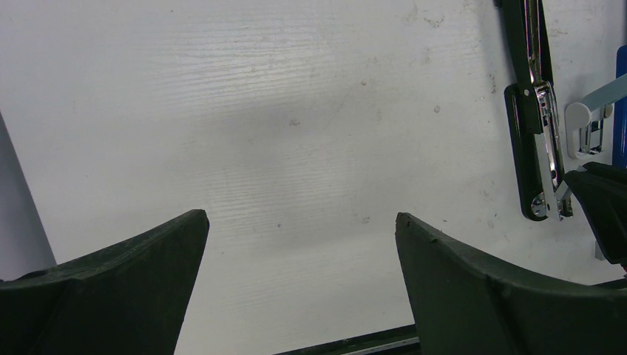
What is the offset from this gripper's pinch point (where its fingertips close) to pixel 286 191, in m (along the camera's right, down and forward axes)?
(-0.019, -0.007, 0.152)

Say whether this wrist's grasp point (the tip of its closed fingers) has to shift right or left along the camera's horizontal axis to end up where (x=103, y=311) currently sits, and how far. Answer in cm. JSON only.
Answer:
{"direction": "left", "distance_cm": 4.5}

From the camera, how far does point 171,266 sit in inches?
4.41

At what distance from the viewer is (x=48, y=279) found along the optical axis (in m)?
0.069

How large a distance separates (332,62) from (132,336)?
0.821 ft

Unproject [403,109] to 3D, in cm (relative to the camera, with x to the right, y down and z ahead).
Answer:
(8.6, -6.8, 29.9)

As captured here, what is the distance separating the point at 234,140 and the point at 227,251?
0.107 metres

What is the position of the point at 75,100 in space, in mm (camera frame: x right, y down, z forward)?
(-190, -66, 255)

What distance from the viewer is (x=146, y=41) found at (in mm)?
252

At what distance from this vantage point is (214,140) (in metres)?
0.280

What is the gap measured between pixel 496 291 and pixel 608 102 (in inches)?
12.83

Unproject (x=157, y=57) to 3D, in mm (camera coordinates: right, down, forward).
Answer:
(-124, -100, 256)

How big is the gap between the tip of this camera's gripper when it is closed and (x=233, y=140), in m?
0.157

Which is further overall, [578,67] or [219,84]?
[578,67]

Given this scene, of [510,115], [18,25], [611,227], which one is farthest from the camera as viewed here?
[510,115]

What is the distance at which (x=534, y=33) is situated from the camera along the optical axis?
0.274 m

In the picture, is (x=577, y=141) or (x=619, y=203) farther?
(x=577, y=141)

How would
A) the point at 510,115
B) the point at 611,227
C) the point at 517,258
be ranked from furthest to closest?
the point at 517,258, the point at 510,115, the point at 611,227

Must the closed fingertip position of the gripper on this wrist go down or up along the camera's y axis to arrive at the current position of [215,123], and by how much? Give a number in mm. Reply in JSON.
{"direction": "up", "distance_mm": 67}

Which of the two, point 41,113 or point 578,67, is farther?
point 578,67

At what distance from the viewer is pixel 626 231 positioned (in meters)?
0.250

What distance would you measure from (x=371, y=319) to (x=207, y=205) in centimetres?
21.8

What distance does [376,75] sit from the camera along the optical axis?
28.7 cm

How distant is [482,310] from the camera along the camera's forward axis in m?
0.073

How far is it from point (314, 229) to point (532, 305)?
0.263m

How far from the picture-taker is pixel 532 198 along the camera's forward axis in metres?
0.332

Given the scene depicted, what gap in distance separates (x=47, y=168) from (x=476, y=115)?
39.0 cm
